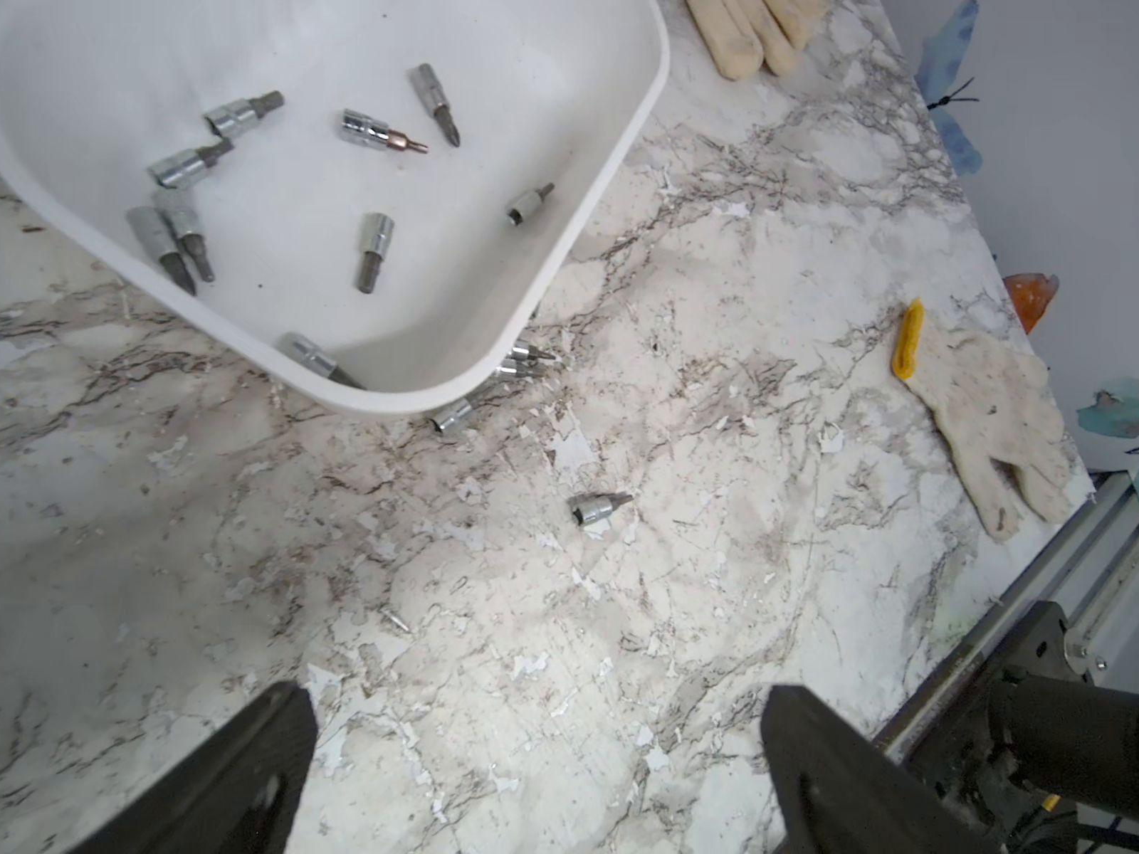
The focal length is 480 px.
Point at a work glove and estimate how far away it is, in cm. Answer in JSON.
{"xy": [984, 415], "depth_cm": 37.0}
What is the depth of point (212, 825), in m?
0.069
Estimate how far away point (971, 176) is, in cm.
47.1
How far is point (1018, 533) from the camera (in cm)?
37.1
